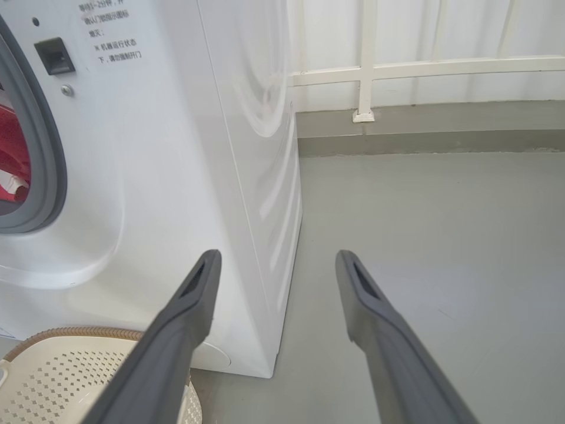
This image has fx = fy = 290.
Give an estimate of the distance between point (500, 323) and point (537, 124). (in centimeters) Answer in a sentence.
From point (500, 323) to point (537, 124) it is 73.1 cm.
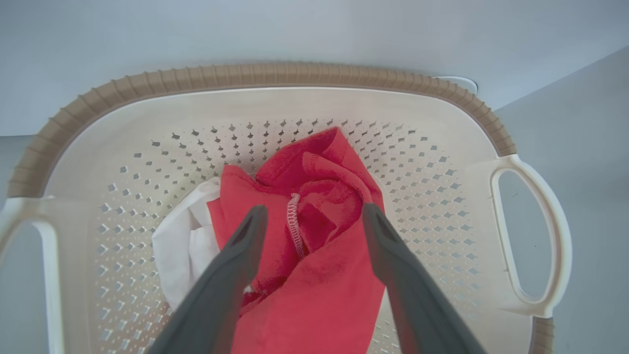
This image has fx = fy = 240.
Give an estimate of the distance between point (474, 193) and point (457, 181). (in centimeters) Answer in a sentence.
From point (474, 193) to point (457, 181) it is 1.5 cm.
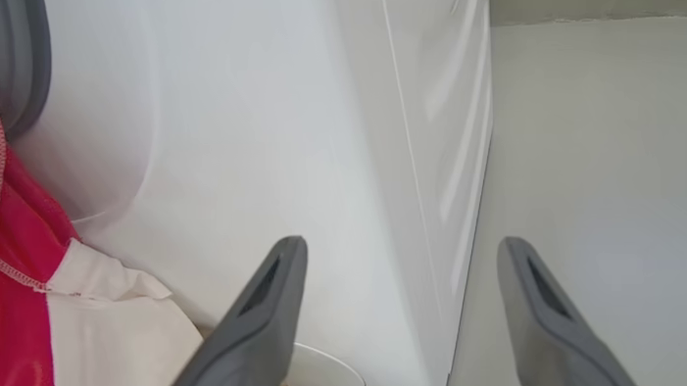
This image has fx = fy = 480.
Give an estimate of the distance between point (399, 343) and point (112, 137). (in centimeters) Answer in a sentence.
From point (399, 343) to point (112, 137) it is 20.8 cm.
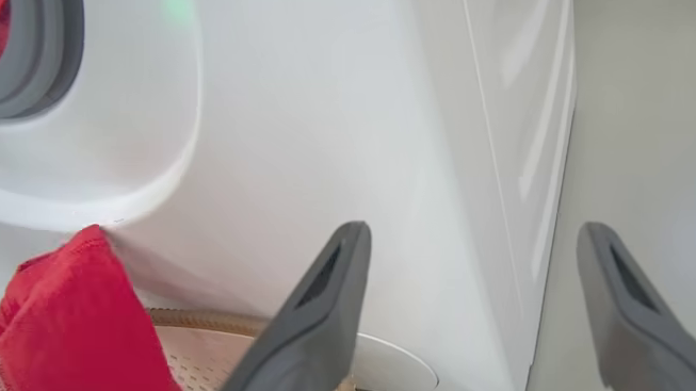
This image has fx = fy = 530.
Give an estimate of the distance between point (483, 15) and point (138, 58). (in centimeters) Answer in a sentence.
From point (483, 15) to point (138, 58) it is 15.6 cm.
